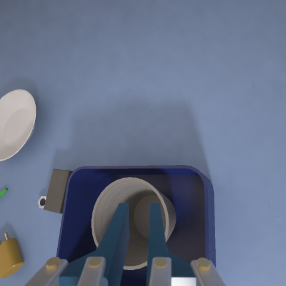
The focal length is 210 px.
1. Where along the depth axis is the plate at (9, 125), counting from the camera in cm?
Around 45.5 cm
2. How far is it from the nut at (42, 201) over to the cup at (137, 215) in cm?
Around 18.1 cm
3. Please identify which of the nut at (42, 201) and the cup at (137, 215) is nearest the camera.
The cup
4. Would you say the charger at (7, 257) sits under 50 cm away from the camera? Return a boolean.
True
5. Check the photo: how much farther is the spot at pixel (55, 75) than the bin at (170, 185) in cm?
Around 16.2 cm
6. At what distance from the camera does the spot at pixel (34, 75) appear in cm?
Around 47.3 cm
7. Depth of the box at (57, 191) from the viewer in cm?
Around 32.6 cm
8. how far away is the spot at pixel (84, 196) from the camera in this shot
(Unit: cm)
Around 30.1 cm
